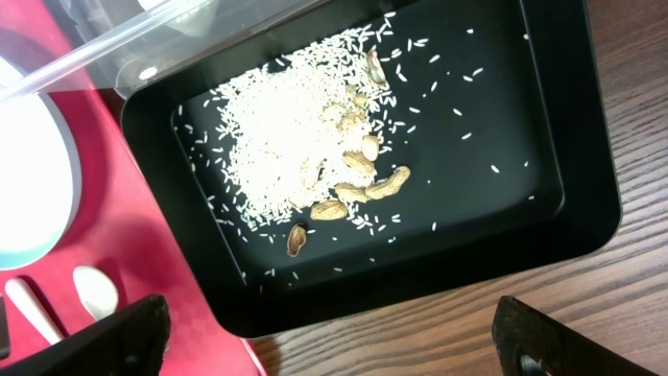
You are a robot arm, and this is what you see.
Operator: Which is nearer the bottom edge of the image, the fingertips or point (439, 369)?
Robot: point (439, 369)
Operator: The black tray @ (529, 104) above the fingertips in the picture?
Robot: yes
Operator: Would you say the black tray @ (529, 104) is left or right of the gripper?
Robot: right
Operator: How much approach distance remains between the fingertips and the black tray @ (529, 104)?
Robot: approximately 15cm
